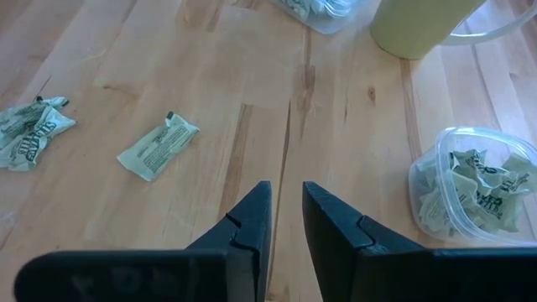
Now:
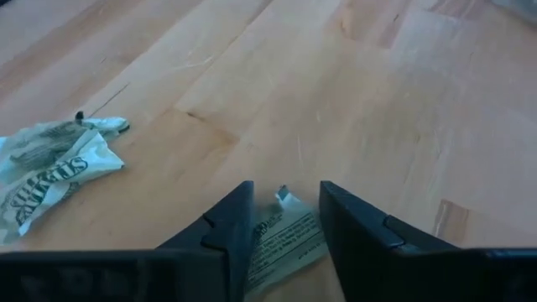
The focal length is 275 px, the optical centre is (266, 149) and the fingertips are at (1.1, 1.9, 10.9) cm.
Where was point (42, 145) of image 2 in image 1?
[18, 120]
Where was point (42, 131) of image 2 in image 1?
[16, 111]
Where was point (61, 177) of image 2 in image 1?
[44, 133]
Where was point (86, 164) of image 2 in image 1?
[55, 124]
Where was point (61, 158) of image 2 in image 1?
[36, 124]
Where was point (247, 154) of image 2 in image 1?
[147, 103]
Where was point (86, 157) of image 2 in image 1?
[52, 121]
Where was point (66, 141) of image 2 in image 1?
[31, 115]
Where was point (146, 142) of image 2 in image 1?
[83, 107]
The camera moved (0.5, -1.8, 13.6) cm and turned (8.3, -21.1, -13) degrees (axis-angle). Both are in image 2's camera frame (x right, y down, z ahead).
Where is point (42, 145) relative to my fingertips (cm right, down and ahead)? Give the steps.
Same point in image 1: (18, 120)
Lens distortion: small
Without the rotation = (18, 120) rotated by (-8.3, 21.1, 13) degrees = (168, 128)
Shift in x = 168 - 42 = 126 px
Pixels from centre = 168 - 266 = -98 px
Depth = (focal length * move right - pixels from centre * move ahead) / shift = (275 * 0.5 - (-98) * 13.6) / 126 = (137.5 - (-1332.8)) / 126 = 1470.3 / 126 = 11.7 cm
Right of the camera ~ -9.7 cm
Down from the camera ~ -0.2 cm
Offset = (right, down, depth) - fingertips = (-9.7, -0.2, 11.7) - (1.1, 1.9, 10.9) = (-10.8, -2.1, 0.8) cm
If I closed now, would that point be between the fingertips? no
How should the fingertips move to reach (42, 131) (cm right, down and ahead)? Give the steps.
Same point in image 1: (16, 111)
Lens distortion: small
Without the rotation = (16, 111) rotated by (-8.3, 21.1, 13) degrees = (168, 121)
Shift in x = 168 - 42 = 126 px
Pixels from centre = 168 - 266 = -98 px
Depth = (focal length * move right - pixels from centre * move ahead) / shift = (275 * 0.5 - (-98) * 13.6) / 126 = (137.5 - (-1332.8)) / 126 = 1470.3 / 126 = 11.7 cm
Right of the camera ~ -9.7 cm
Down from the camera ~ -0.8 cm
Offset = (right, down, depth) - fingertips = (-9.7, -0.8, 11.7) - (1.1, 1.9, 10.9) = (-10.8, -2.7, 0.8) cm
If I closed now, would that point be between the fingertips? no
